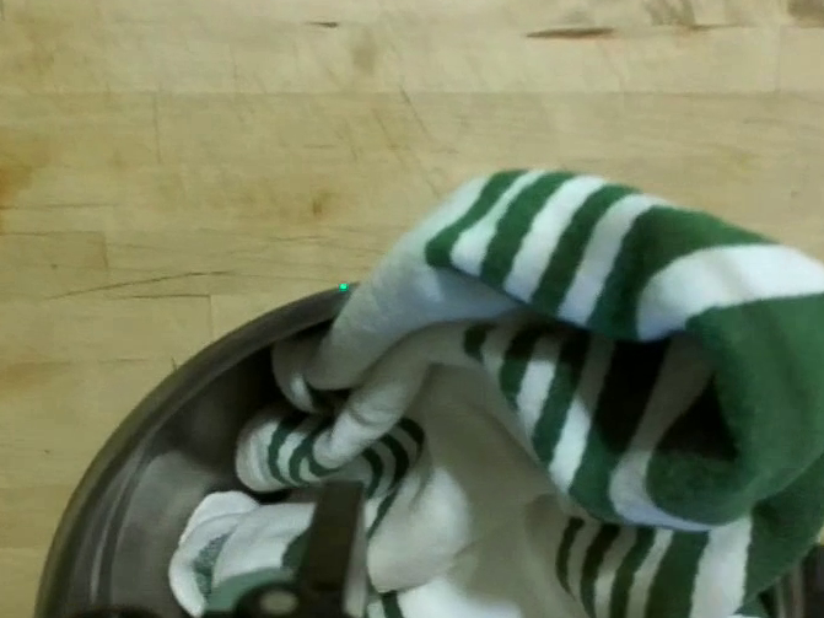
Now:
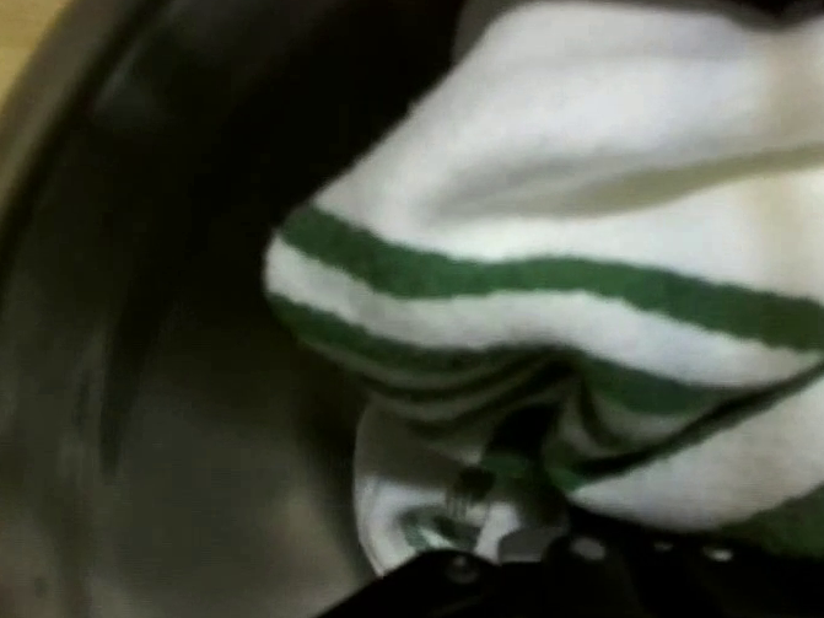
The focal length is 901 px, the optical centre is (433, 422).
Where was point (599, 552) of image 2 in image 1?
on the gripper
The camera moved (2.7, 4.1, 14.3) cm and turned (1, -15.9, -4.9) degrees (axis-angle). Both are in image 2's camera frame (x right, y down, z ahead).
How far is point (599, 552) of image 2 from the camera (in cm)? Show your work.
In image 1: it moves with the camera, so can't triangulate
Depth ~ 12.6 cm
